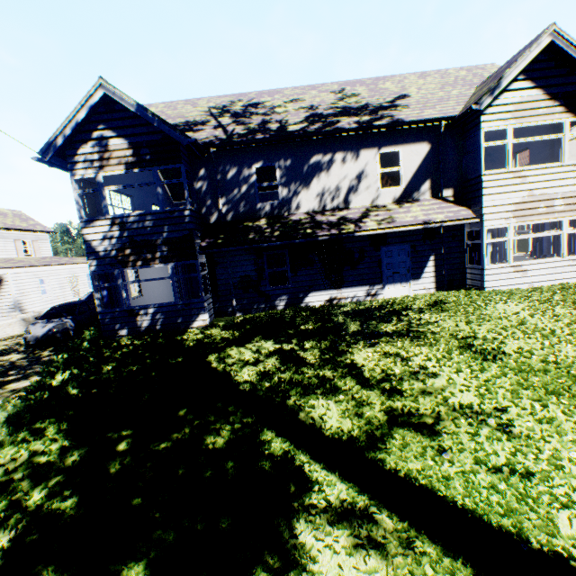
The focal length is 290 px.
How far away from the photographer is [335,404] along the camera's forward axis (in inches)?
219

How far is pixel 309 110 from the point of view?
13.1 m

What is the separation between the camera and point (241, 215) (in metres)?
11.9

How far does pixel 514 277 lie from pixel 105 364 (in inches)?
576

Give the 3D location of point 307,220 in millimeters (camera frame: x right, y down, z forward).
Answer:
(768, -2661, 11430)

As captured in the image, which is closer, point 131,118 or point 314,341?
point 314,341

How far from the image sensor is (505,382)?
5656mm

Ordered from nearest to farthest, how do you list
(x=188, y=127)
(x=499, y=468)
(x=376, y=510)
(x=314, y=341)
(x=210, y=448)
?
(x=376, y=510), (x=499, y=468), (x=210, y=448), (x=314, y=341), (x=188, y=127)

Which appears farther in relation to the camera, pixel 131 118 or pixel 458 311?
pixel 131 118

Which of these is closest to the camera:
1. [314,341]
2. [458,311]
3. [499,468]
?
[499,468]

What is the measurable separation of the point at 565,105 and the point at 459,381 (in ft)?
38.0

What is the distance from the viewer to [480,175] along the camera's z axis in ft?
35.2

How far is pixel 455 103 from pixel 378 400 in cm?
1305

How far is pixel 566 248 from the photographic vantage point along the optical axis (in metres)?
11.5

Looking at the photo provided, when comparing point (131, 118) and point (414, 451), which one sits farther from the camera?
point (131, 118)

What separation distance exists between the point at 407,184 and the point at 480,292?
5.11m

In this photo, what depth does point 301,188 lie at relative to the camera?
1175 cm

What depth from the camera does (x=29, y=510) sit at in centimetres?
388

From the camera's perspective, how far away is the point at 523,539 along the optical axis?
3.09 metres

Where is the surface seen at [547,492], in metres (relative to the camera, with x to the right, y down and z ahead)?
(3.24, 2.55, 3.59)

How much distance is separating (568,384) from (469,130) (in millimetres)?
9787

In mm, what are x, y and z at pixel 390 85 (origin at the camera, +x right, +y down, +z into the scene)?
(5196, -10277, 14648)

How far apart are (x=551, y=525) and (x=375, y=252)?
9.85m
